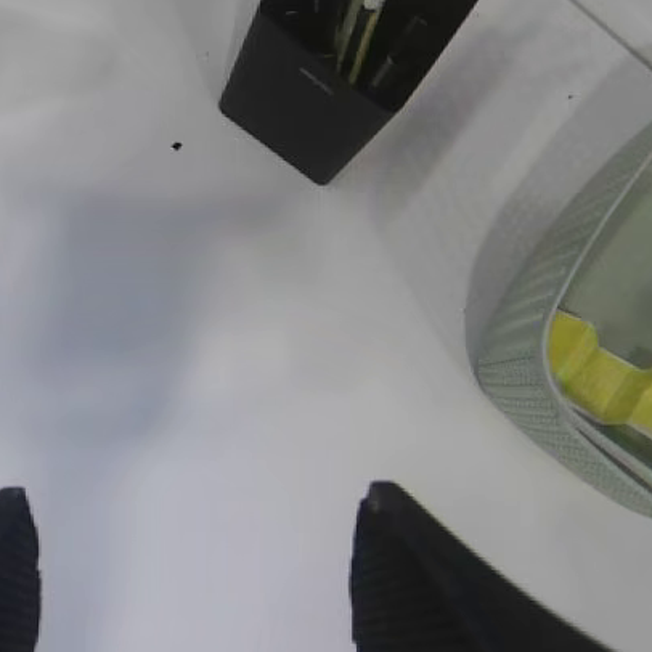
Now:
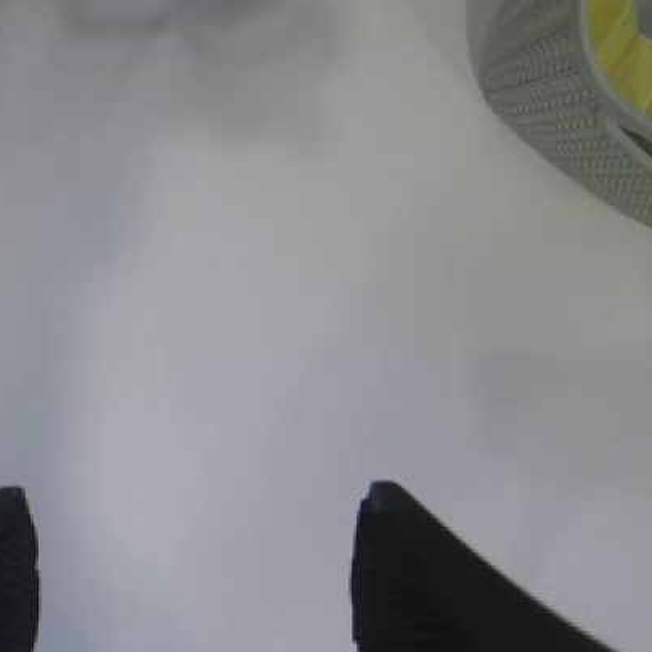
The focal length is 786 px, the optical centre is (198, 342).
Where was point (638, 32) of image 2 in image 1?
[598, 346]
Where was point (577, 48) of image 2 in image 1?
[540, 373]
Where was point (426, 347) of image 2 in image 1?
hidden
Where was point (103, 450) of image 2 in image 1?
[158, 649]
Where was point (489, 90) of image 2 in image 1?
[481, 382]
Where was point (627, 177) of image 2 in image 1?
[587, 463]
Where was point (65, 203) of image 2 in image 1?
[149, 440]
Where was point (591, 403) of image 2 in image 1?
hidden
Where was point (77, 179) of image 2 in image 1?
[161, 423]
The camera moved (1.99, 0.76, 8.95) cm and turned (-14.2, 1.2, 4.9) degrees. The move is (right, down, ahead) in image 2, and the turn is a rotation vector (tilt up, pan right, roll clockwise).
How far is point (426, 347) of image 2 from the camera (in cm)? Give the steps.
Match in image 1: hidden, so can't triangulate
Depth by eye ≈ 34.2 cm
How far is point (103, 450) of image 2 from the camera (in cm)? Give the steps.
Match in image 1: (158, 649)
Lens distortion: small
Corrected for the turn = (158, 649) rotated by (14.2, -1.2, -4.9) degrees = (161, 444)
Parallax in x = 161 - 103 = 58 px
Pixels from centre = 161 - 198 = -37 px
Depth = (focal length · move right - pixels from centre · move ahead) / parallax = (786 · 1.99 - (-37) · 8.95) / 58 = (1564.14 - (-331.15)) / 58 = 1895.29 / 58 = 32.7 cm
